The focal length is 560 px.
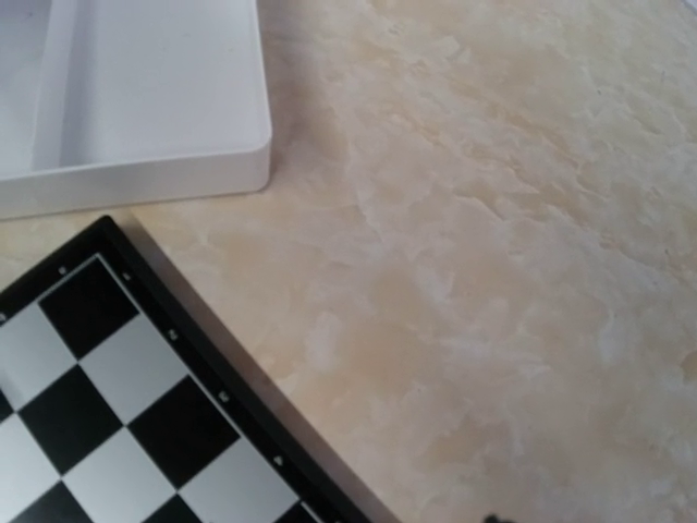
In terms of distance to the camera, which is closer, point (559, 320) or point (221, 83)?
point (559, 320)

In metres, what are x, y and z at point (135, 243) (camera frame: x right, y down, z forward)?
(-0.093, -0.008, 0.241)

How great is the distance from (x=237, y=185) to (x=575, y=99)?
0.660 feet

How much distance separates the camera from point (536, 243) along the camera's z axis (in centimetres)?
26.6

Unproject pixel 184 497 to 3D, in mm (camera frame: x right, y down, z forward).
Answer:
(-58, 87, 191)

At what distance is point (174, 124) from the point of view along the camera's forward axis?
264 mm

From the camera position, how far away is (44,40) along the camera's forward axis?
274mm

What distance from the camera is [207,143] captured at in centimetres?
26.3

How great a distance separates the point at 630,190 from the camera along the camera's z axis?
28.6cm

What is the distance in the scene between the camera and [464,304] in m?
0.25

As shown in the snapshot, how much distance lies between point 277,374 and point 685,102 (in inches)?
11.97

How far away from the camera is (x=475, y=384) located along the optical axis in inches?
9.31

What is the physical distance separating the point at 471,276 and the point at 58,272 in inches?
7.16

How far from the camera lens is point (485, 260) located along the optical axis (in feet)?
0.85

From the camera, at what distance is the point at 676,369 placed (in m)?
0.25

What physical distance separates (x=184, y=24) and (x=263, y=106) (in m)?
0.09

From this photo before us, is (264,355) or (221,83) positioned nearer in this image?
(264,355)

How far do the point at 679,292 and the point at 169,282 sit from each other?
0.26 meters

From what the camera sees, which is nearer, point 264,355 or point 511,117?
point 264,355

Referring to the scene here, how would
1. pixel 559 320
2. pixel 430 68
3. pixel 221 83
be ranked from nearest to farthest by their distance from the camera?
pixel 559 320
pixel 221 83
pixel 430 68

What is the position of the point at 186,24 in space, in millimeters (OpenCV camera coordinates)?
(-87, -131, 287)

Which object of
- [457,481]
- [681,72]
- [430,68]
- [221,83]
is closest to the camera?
[457,481]

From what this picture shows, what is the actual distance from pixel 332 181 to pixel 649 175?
0.598 ft
